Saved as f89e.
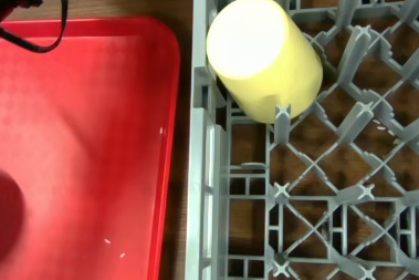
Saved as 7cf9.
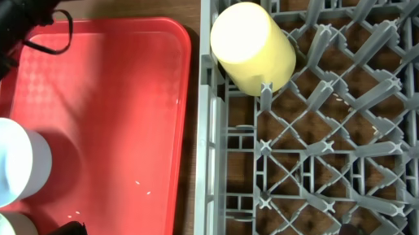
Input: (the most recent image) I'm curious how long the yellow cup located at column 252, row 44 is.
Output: about 10.0 centimeters
